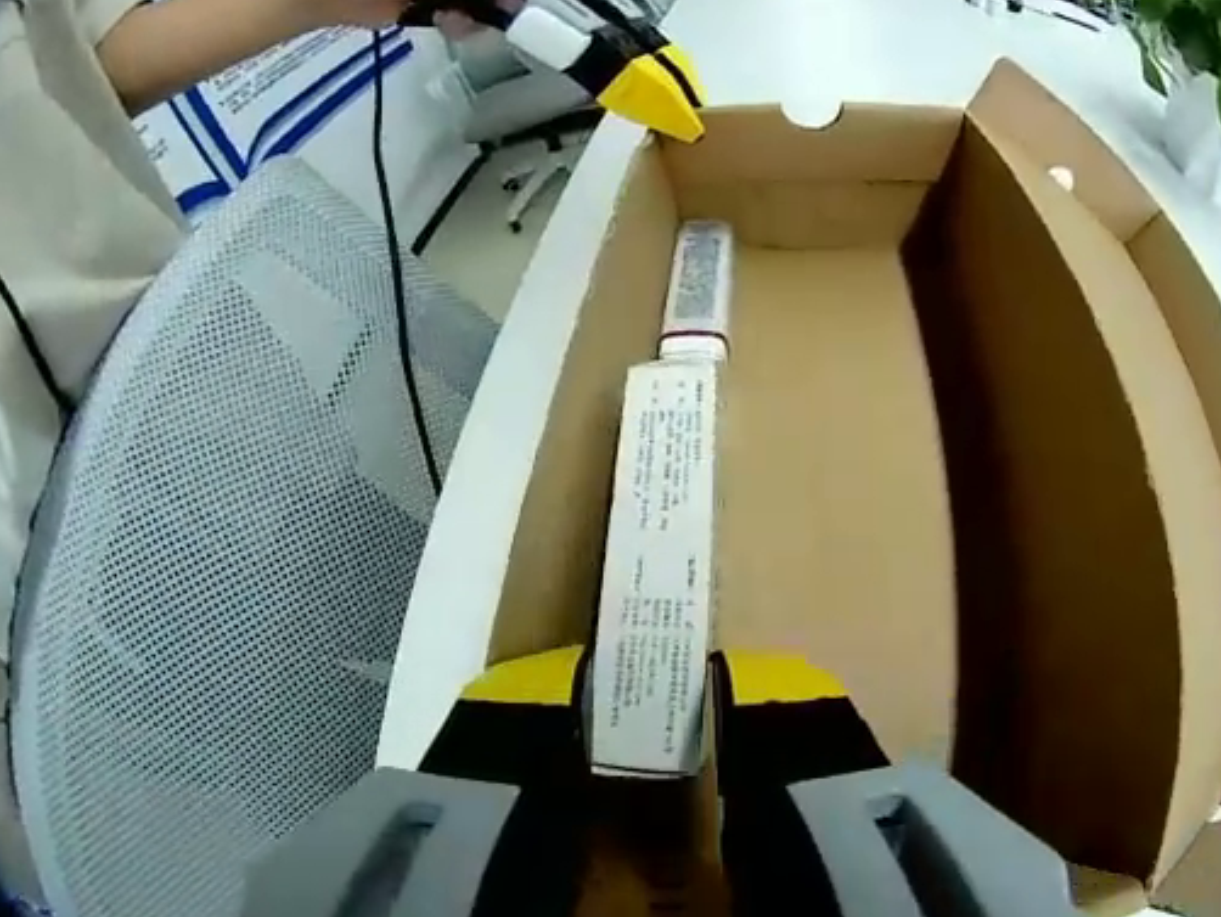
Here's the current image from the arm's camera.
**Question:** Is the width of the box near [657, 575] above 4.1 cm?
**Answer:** no

